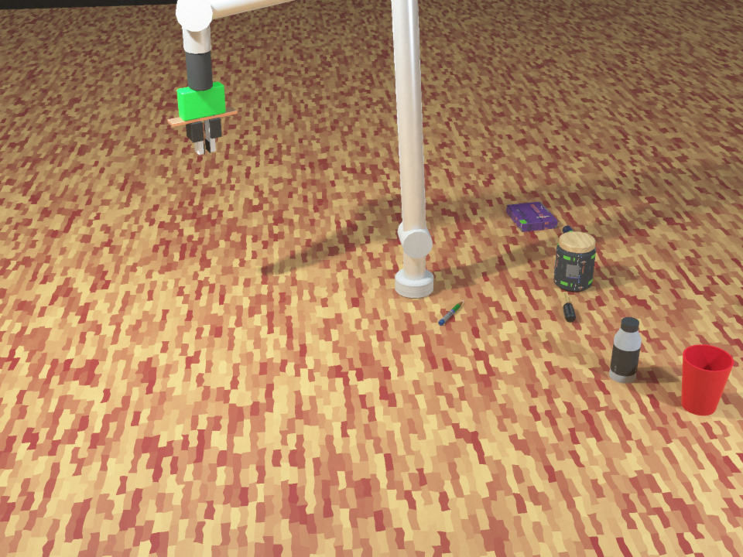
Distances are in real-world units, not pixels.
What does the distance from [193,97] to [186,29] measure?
12.7 centimetres

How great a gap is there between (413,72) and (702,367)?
72.0cm

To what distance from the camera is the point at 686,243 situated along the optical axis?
6.845 feet

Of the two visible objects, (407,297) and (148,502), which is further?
(407,297)

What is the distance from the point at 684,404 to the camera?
1.552 metres

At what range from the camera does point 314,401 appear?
1.585m

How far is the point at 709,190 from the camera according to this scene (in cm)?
233.8

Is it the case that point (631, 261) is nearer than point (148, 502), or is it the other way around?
point (148, 502)

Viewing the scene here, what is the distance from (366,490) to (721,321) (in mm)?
832

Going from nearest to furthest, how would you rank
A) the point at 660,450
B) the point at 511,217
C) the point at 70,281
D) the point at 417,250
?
the point at 660,450 → the point at 417,250 → the point at 70,281 → the point at 511,217

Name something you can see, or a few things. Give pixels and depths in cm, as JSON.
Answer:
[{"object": "box", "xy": [531, 216], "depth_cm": 216.7}, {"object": "bottle", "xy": [625, 351], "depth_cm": 159.1}]

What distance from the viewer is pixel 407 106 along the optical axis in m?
1.698

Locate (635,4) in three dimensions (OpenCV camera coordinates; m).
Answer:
(1.171, -1.219, 4.110)

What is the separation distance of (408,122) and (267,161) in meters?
0.902

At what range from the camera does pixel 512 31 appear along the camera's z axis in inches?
146.66

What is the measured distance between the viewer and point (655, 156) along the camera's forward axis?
2.540 m

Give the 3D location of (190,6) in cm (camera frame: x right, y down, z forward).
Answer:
(-30.1, -45.1, 153.3)

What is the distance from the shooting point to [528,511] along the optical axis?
1.349 meters
